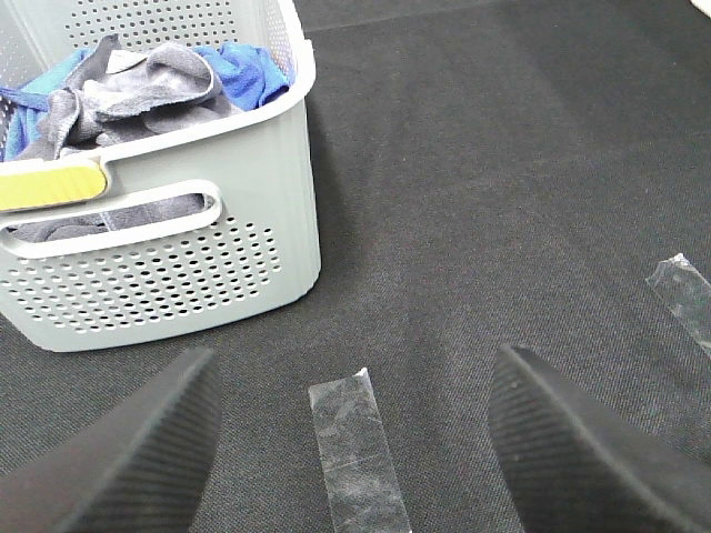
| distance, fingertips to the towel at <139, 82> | 429 millimetres |
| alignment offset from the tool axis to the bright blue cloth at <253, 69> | 86 millimetres to the left / 41 millimetres up |
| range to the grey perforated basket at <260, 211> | 344 millimetres |
